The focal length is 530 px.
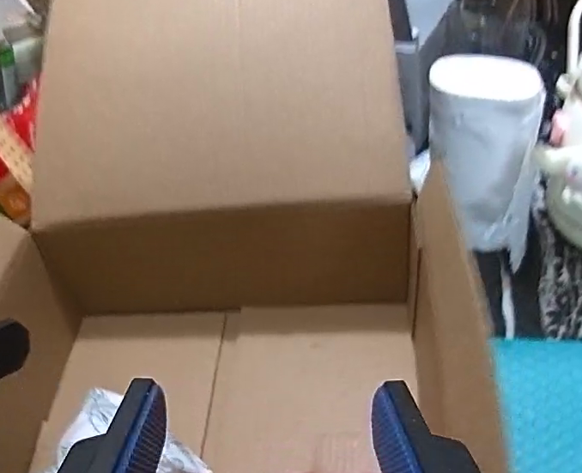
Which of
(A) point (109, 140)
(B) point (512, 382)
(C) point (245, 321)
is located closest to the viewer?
(B) point (512, 382)

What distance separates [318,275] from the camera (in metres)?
0.320

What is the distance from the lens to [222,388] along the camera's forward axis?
30.3 centimetres

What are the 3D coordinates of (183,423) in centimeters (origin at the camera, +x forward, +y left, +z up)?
(28.9, 6.2, -10.9)

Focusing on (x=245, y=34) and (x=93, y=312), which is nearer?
(x=245, y=34)

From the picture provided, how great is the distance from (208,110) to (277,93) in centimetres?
4.1

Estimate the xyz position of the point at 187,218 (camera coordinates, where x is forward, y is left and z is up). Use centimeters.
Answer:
(29.5, 5.8, 1.0)

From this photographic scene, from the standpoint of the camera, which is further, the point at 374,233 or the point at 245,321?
the point at 245,321

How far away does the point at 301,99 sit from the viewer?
28.8 centimetres

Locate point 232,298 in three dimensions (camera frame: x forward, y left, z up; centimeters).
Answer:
(33.9, 3.8, -4.0)

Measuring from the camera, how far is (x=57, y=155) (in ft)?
1.013

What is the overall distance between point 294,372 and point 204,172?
0.418 feet

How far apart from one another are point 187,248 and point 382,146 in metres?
0.128

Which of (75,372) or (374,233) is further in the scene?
(75,372)

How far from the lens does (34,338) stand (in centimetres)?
30.1

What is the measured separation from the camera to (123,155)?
11.88 inches

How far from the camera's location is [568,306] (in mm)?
333

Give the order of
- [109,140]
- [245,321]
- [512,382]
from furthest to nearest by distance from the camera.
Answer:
1. [245,321]
2. [109,140]
3. [512,382]

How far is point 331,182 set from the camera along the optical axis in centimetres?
28.2

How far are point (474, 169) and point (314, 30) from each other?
0.139m

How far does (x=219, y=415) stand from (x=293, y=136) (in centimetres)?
16.3

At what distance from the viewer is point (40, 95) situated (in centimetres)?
31.6

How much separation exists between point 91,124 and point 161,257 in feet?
0.311
